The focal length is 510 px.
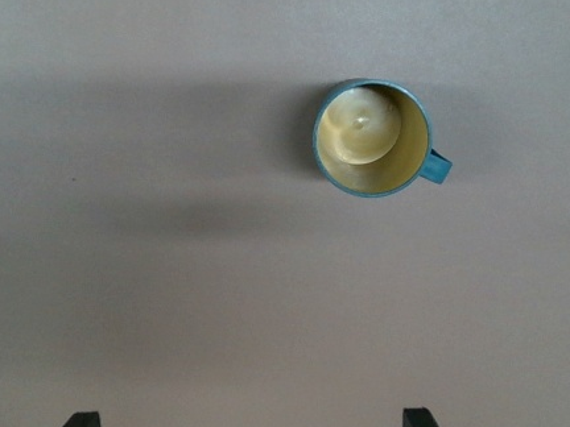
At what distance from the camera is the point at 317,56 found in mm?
431

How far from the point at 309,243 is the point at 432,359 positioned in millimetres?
177

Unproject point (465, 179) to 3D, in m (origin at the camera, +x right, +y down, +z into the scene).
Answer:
(0.161, -0.030, 0.455)

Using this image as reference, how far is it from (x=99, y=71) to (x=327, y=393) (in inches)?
15.07

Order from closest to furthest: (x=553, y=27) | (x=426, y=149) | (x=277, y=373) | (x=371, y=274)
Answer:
1. (x=426, y=149)
2. (x=553, y=27)
3. (x=371, y=274)
4. (x=277, y=373)

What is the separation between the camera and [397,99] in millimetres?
422

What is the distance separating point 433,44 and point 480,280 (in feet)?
0.726

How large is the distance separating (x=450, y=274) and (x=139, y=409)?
35.9 centimetres

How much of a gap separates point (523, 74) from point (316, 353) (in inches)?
12.65

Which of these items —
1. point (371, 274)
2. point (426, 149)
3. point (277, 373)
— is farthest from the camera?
point (277, 373)

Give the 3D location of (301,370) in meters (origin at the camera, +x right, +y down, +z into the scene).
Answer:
(0.017, 0.164, 0.524)

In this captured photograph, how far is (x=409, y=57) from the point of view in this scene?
42.7 centimetres

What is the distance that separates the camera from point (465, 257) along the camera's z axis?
477 millimetres

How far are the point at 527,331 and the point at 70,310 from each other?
458 millimetres

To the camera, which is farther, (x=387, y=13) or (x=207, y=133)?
(x=207, y=133)

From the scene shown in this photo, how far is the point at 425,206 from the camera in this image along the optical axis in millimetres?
464

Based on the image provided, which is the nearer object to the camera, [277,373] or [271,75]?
[271,75]

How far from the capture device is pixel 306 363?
520mm

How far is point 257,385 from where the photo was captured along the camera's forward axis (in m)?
0.531

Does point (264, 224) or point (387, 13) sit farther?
point (264, 224)

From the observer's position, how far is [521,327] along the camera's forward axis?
1.625ft

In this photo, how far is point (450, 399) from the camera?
1.720 feet

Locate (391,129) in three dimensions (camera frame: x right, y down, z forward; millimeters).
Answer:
(92, -72, 445)
